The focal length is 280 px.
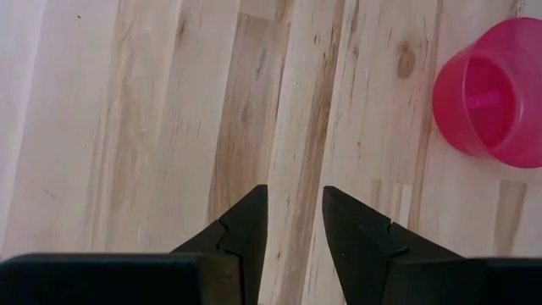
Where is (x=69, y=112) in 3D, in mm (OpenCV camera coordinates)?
(-148, -31, 196)

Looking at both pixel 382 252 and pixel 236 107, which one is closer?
pixel 382 252

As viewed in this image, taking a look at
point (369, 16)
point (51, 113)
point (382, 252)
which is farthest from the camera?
point (369, 16)

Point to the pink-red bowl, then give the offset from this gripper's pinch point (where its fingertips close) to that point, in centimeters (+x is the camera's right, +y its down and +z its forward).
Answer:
(495,93), offset (20.1, -7.8, 14.8)

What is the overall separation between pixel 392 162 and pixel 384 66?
0.085 metres

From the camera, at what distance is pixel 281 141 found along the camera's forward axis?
22.4 cm

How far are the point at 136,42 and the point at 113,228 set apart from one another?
13.9 centimetres

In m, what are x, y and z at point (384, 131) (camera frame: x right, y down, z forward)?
(0.097, -0.021, 0.240)

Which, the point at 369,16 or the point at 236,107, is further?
the point at 369,16

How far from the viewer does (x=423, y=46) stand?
0.248 m

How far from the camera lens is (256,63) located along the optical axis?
0.724 feet

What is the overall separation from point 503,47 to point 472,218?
158 millimetres

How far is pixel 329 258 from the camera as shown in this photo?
23.0 centimetres

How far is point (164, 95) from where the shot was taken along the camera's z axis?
0.683 feet

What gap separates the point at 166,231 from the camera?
207mm

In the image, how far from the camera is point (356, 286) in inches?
2.99

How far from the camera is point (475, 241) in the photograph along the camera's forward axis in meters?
0.256

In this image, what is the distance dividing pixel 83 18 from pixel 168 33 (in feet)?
0.196
